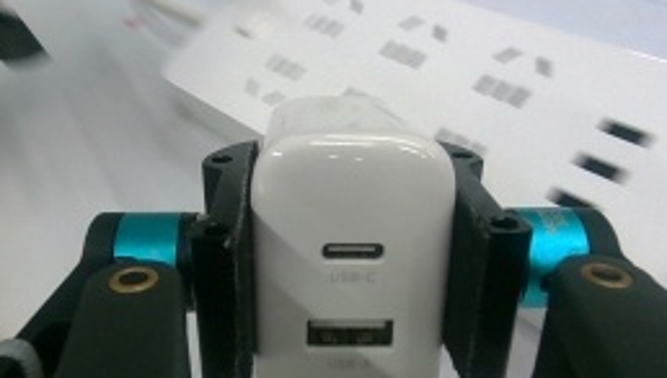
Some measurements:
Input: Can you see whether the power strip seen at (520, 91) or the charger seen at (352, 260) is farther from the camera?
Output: The power strip
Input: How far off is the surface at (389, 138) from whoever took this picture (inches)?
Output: About 3.5 in
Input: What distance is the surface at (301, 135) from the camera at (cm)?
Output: About 9.0 cm
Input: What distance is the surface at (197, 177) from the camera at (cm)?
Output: About 25.8 cm
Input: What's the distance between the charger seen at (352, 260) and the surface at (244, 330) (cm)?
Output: About 2.1 cm
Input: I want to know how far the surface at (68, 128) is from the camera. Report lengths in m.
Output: About 0.310 m
